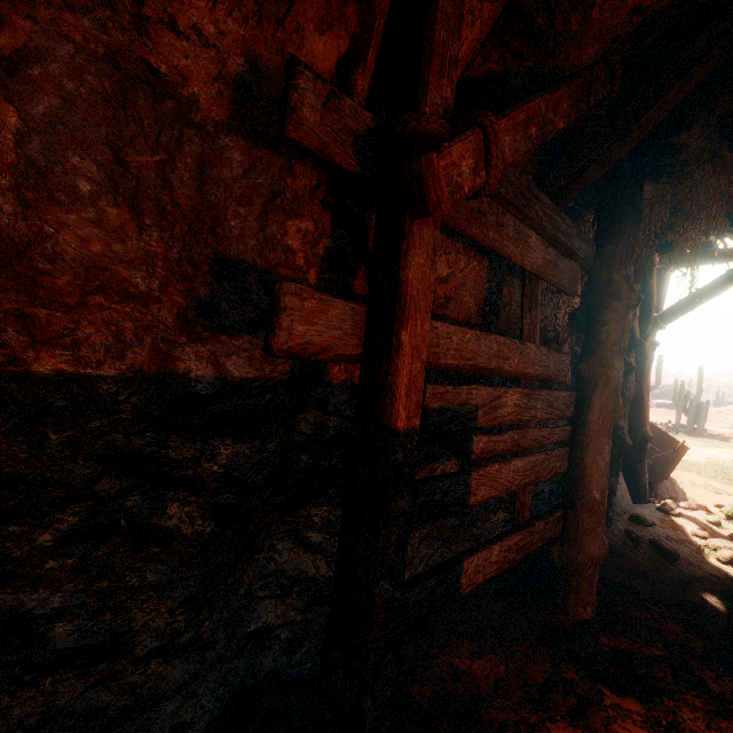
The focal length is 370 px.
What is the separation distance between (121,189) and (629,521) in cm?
642

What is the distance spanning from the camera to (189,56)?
1.24m

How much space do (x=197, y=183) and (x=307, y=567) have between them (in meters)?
2.19

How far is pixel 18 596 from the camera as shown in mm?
1311

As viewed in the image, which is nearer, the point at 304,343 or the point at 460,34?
the point at 304,343

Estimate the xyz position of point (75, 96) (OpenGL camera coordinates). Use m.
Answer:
(-0.83, 0.77, -1.05)

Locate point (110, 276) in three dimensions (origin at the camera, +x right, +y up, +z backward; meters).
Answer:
(-0.85, 0.30, -1.21)

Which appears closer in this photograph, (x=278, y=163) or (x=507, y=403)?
(x=278, y=163)

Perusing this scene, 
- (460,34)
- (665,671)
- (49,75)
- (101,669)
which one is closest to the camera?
(49,75)

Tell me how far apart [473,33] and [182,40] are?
116cm

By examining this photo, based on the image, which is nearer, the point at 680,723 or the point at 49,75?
the point at 49,75

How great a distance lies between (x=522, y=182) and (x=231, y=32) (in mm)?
1685

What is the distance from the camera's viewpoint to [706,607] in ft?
11.6

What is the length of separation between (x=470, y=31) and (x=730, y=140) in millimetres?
3256

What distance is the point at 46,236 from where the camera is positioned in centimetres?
107

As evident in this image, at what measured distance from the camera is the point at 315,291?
4.21ft

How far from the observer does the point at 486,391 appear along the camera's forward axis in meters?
2.16

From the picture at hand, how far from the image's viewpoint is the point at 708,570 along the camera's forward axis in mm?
4191

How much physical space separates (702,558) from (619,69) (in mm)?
5401

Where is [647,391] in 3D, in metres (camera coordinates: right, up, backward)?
(4.22, -0.37, -5.50)

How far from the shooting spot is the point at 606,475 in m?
3.04

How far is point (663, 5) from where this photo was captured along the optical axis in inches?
76.9

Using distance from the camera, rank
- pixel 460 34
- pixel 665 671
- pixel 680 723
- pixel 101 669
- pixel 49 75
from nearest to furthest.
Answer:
pixel 49 75, pixel 460 34, pixel 101 669, pixel 680 723, pixel 665 671
